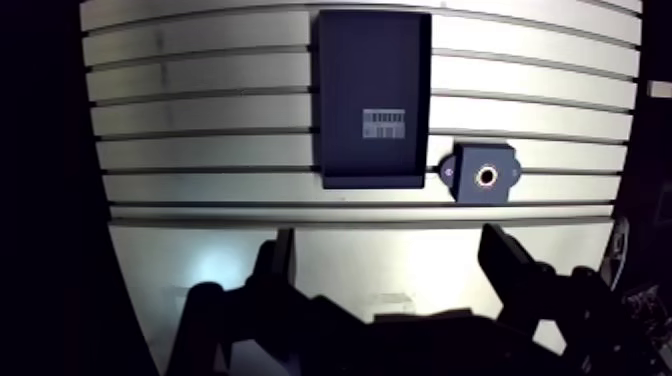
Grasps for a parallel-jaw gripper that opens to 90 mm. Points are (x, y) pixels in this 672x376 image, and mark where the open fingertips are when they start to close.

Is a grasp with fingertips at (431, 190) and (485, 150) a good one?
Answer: No

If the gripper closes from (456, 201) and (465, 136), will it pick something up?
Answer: Yes

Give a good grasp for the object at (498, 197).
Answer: [[451, 200], [465, 136]]

